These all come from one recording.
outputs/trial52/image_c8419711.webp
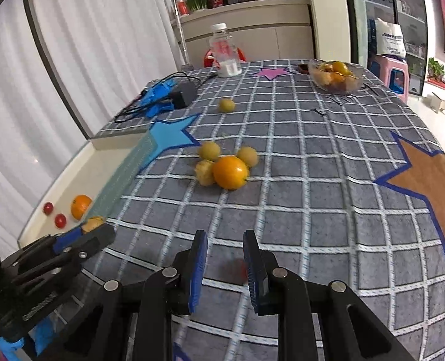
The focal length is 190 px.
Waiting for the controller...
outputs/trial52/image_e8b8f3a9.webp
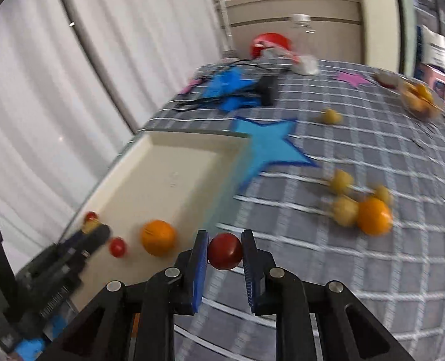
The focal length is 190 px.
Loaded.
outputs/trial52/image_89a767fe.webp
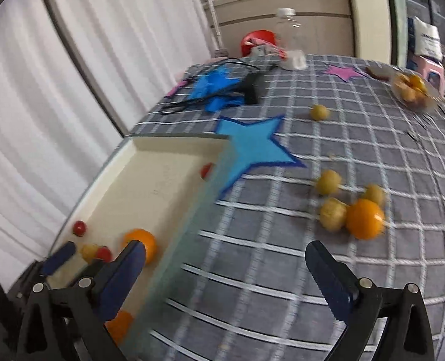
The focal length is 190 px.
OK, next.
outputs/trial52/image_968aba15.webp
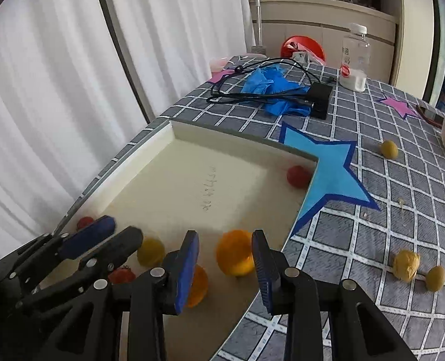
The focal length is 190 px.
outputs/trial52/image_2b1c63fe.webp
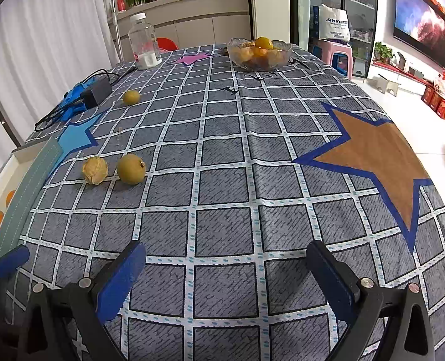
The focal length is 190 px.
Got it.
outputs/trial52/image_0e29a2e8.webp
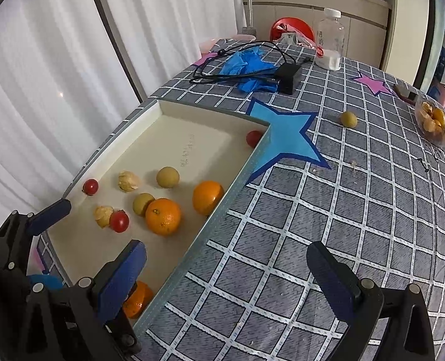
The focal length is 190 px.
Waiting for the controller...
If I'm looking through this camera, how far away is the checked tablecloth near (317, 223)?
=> 0.180 m.
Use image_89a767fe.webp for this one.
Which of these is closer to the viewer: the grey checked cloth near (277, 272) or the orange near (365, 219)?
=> The orange.
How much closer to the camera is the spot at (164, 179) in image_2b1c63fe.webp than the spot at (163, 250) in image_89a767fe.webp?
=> 0.028 m.
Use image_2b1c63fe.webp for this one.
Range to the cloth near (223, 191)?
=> 0.145 m.
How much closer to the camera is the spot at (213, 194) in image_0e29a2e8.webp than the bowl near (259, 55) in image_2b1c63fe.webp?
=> 0.106 m.
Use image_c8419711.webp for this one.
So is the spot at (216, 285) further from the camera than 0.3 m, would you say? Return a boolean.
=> False
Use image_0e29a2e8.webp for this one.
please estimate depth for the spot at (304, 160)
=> 0.223 m.
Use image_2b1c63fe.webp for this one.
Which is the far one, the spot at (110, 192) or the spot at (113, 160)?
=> The spot at (113, 160).
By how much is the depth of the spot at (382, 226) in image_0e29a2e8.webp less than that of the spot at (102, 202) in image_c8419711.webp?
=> 0.056 m.
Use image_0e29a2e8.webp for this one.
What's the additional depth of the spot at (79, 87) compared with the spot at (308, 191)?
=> 0.240 m.
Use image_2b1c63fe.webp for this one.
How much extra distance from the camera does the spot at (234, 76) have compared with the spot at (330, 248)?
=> 0.181 m.
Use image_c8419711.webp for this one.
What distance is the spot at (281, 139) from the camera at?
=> 0.250 m.
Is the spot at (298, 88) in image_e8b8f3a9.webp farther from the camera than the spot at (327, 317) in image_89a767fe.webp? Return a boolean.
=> True
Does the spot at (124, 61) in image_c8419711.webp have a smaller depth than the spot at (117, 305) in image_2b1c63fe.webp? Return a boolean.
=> False
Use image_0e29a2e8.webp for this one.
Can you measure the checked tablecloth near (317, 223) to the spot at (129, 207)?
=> 0.221 m.
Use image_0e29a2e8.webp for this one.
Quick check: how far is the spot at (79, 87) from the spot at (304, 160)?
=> 0.662 m.
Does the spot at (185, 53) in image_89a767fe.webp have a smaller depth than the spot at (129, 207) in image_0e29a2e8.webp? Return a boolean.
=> False
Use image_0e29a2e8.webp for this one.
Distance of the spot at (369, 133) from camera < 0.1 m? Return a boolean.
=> False
